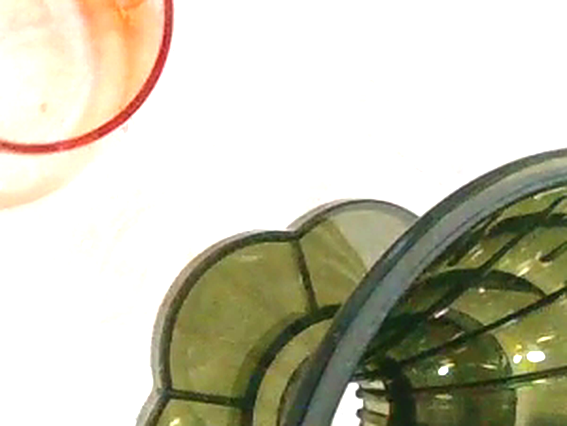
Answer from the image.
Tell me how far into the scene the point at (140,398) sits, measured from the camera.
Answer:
~0.285m
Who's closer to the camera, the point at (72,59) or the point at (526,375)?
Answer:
The point at (526,375)
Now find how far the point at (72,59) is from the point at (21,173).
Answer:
~0.045m
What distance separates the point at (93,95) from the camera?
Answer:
~0.272m
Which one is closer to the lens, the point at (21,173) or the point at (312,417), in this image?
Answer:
The point at (312,417)
